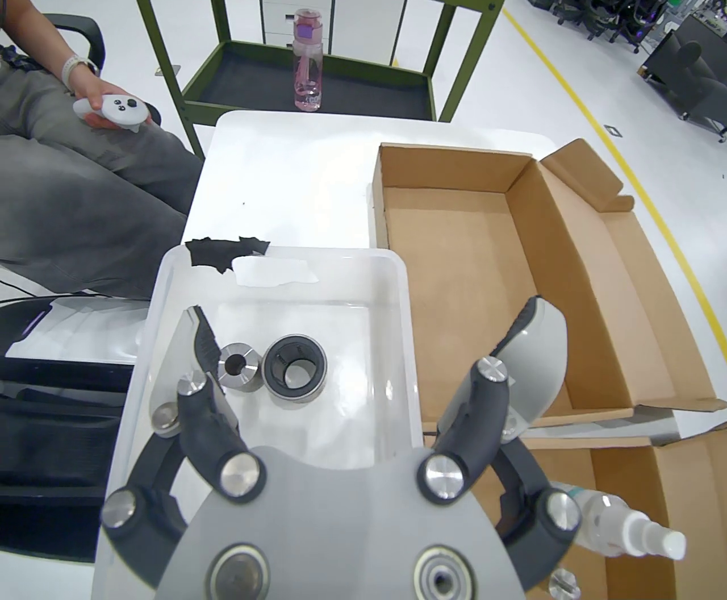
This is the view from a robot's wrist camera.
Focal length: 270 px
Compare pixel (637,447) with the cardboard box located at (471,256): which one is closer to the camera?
Pixel (637,447)
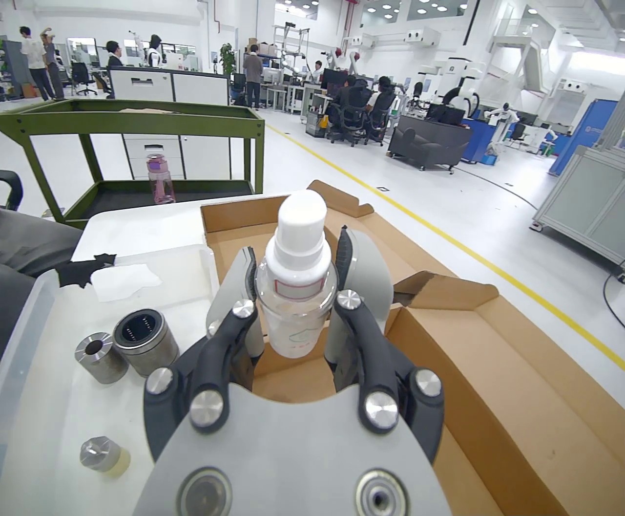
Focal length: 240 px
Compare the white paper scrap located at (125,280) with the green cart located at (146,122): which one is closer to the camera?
The white paper scrap
